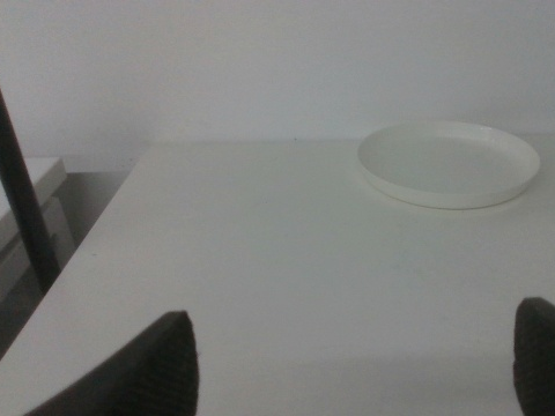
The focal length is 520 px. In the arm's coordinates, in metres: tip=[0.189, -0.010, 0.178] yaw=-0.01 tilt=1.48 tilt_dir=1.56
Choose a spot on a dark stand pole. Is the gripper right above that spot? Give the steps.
Dark stand pole: at (8, 150)
Where the gripper would land: below the image
Offset right in the image ≈ -0.257 m
Offset up in the image ≈ 0.287 m
Image right, in the arm's axes = (cos(yaw), sin(yaw)) = (cos(-0.01), sin(-0.01)) = (1.000, -0.010)
Image up, in the arm's axes = (-sin(yaw), cos(yaw)) = (0.010, 1.000)
Move = offset right × image right + offset up × image up = -0.257 × (1.000, -0.010) + 0.287 × (0.010, 1.000) = (-0.254, 0.290) m
Goal = tip + move = (0.189, -0.010) + (-0.254, 0.290) = (-0.065, 0.280) m
Distance to move = √((-0.254)² + 0.290²) = 0.386 m
Lined up (within 0.02 m)? 0.386 ≥ 0.02, so no
